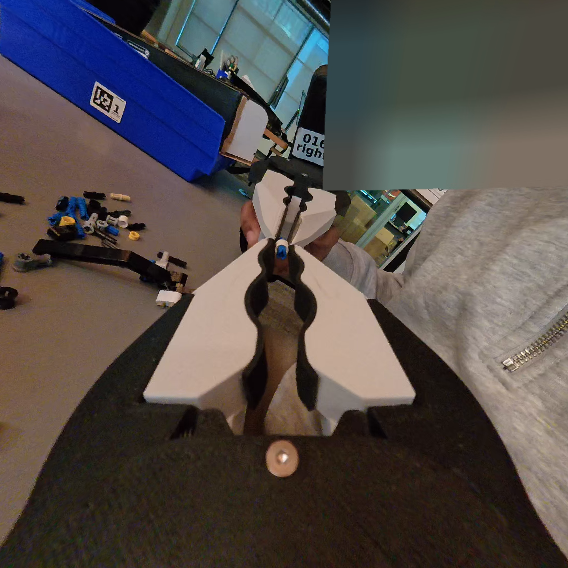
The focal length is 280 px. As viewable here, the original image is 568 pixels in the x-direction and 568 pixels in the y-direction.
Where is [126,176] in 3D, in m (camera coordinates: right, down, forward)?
(-0.171, -0.118, 0.299)

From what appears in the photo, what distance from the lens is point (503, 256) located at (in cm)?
20.5

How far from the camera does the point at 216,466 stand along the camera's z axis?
2.01 inches

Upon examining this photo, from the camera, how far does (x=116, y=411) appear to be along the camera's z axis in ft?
0.207

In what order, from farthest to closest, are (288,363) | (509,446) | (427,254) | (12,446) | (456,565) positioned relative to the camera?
(427,254) → (288,363) → (509,446) → (12,446) → (456,565)

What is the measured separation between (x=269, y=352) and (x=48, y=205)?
195 mm

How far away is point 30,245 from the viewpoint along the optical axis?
0.165 metres

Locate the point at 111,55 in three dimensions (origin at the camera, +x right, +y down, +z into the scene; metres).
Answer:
(-0.205, -0.274, 0.318)

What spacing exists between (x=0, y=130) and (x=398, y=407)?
345 millimetres

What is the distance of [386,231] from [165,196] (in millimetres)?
4606

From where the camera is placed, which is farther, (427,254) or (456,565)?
(427,254)

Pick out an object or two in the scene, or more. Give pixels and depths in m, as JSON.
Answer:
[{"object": "blue bin", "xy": [107, 82], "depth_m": 0.336}, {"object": "small blue pin", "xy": [281, 251], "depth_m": 0.140}, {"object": "black beam assembly", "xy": [100, 256], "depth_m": 0.162}]

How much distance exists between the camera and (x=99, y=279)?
0.178 m

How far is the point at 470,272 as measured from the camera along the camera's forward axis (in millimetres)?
229

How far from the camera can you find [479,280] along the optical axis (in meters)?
0.213

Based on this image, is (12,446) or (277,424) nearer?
(12,446)

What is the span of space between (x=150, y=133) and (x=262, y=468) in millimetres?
431

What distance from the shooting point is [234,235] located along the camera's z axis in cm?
36.1
